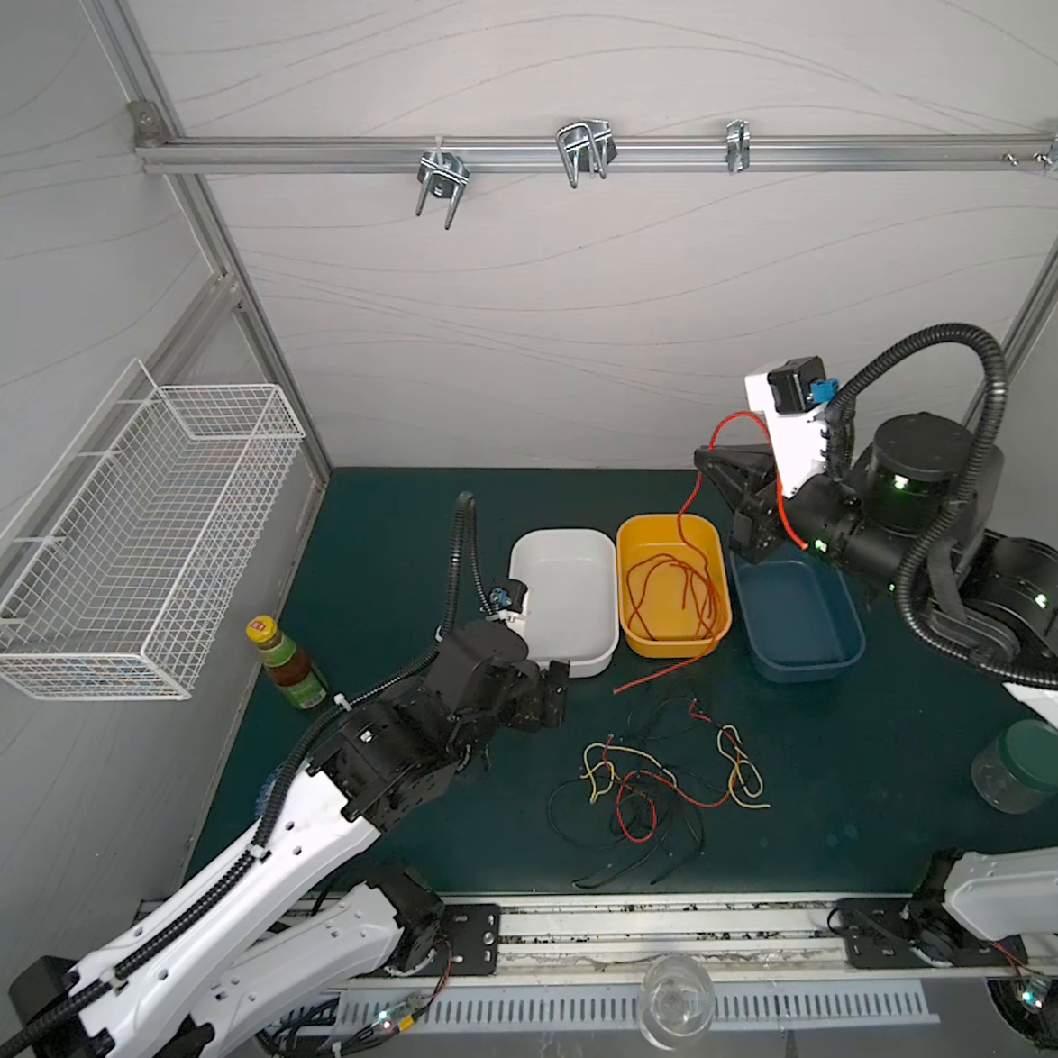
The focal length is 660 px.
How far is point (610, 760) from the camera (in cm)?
86.8
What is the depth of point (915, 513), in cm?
37.7
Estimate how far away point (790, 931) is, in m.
0.77
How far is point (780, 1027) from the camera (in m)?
0.70
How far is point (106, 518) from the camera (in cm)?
68.9
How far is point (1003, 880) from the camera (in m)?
0.59
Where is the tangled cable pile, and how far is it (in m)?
(643, 790), 0.850 m
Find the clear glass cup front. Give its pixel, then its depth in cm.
(676, 994), 64.8 cm
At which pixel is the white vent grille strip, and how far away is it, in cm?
(429, 1007), 70.4 cm
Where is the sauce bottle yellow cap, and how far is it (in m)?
(289, 670), 0.850 m
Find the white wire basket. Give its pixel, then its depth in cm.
(119, 575), 69.0 cm
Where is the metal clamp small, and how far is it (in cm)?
(739, 154), 79.5 cm
